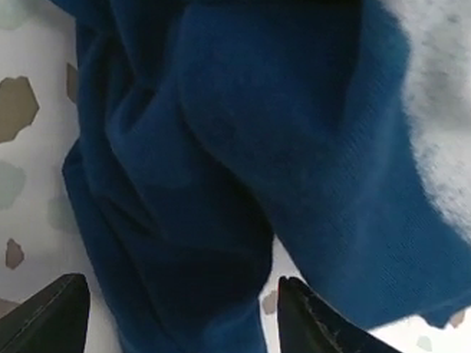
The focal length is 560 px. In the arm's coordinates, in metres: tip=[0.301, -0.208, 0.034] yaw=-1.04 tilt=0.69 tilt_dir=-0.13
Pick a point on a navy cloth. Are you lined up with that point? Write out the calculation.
Navy cloth: at (241, 58)
Going straight down, the gripper lands at: (175, 282)
Gap right in the image ≈ -0.005 m, ignoring height (the point only appears right of the landing spot because of the viewpoint)
Gap up in the image ≈ 0.062 m
Image right, in the arm's axes = (cos(yaw), sin(yaw)) = (cos(-1.04), sin(-1.04)) = (0.506, -0.862)
Image up, in the arm's axes = (-sin(yaw), cos(yaw)) = (0.862, 0.506)
Move = gap right × image right + gap up × image up = -0.005 × (0.506, -0.862) + 0.062 × (0.862, 0.506) = (0.051, 0.036) m
New position = tip + move = (0.301, -0.208) + (0.051, 0.036) = (0.352, -0.172) m
Length of the move = √(0.051² + 0.036²) = 0.062 m
Lined up (within 0.02 m)? 0.062 ≥ 0.02, so no
